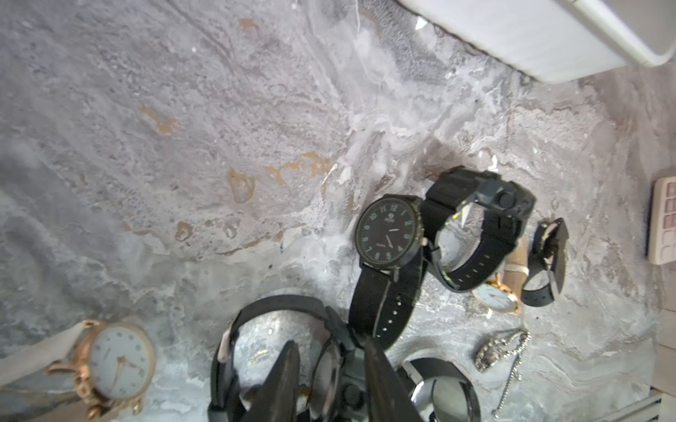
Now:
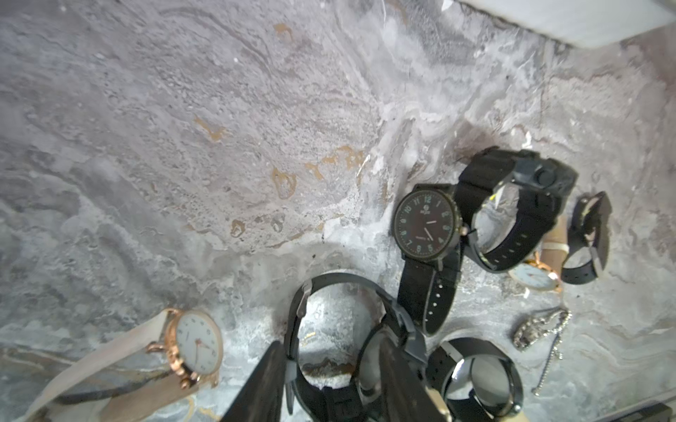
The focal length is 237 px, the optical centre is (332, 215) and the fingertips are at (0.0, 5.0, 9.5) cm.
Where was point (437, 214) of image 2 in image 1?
[400, 222]
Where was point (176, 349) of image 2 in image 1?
[87, 370]
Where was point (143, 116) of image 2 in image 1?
[77, 98]
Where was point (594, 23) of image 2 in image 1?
[554, 59]
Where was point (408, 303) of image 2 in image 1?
[360, 314]
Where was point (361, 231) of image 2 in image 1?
[323, 242]
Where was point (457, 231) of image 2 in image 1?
[417, 240]
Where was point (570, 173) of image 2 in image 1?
[529, 197]
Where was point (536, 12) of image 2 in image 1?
[503, 43]
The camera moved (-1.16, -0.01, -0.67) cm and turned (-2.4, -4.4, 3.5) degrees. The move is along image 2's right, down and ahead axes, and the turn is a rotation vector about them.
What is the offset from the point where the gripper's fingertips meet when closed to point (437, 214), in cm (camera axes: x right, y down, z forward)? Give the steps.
In image 1: (400, 222)
Lens distortion: small
With the camera's turn undone = (400, 222) rotated by (2.4, 4.4, -3.5) degrees = (420, 207)
Parallax in x = 420 - 437 = -17 px
Pixels from centre = 420 - 332 = 88 px
Depth = (focal length * move right - pixels from centre * move ahead) / parallax = (237 * (-1.16) - 88 * (-0.67)) / (-17) = (-274.92 - (-58.96)) / (-17) = -215.96 / (-17) = 12.7 cm
Right of the camera = (x - centre x) * depth / focal length = (437 - 332) * 12.7 / 237 = 5.6 cm
Down from the camera = (y - centre y) * depth / focal length = (214 - 215) * 12.7 / 237 = -0.1 cm
Offset = (right, down, depth) - fingertips = (5.6, -0.1, 12.7) - (0.0, 5.0, 9.5) = (5.6, -5.1, 3.2) cm
Between the fingers? no
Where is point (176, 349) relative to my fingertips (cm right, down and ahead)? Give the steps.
In image 1: (87, 370)
Lens distortion: small
With the camera's turn undone = (87, 370) rotated by (2.4, 4.4, -3.5) degrees = (136, 359)
Parallax in x = 136 - 176 = -40 px
Pixels from centre = 136 - 332 = -196 px
Depth = (focal length * move right - pixels from centre * move ahead) / parallax = (237 * (-1.16) - (-196) * (-0.67)) / (-40) = (-274.92 - 131.32) / (-40) = -406.24 / (-40) = 10.2 cm
Right of the camera: about -6.7 cm
Down from the camera: about 5.4 cm
Offset = (right, down, depth) - fingertips = (-6.7, 5.4, 10.2) - (0.0, 5.0, 9.5) = (-6.7, 0.4, 0.7) cm
Between the fingers? no
